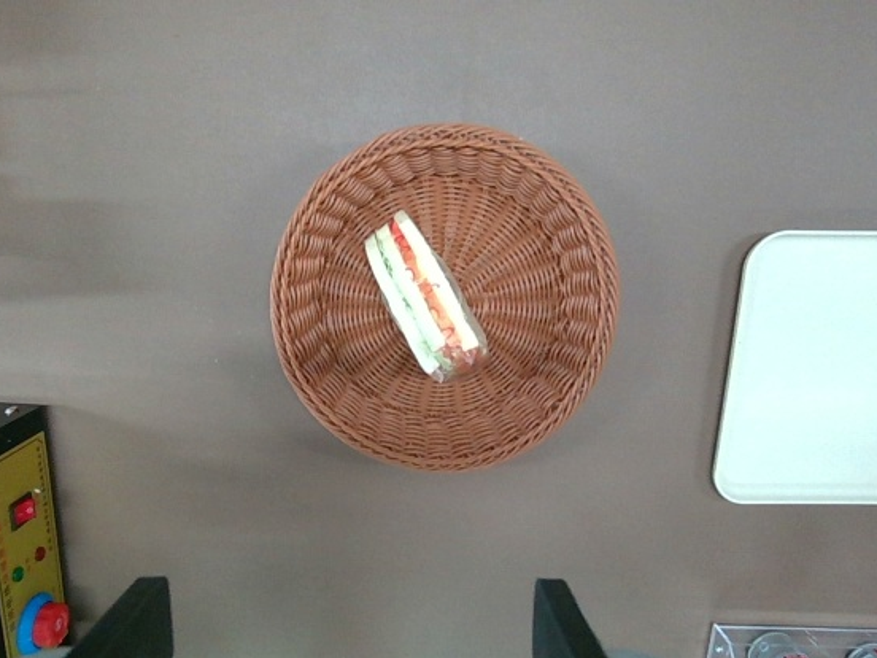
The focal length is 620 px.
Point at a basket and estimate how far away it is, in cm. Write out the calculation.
Pixel: (517, 229)
Endpoints: (272, 297), (617, 297)
Apparent size = 617 - 272 = 345 px
True size ≈ 28.9 cm
Depth = focal length × true size / apparent size = 620 × 28.9 / 345 = 51.9 cm
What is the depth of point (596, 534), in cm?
63.5
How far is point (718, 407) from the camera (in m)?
0.597
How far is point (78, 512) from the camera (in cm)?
63.4
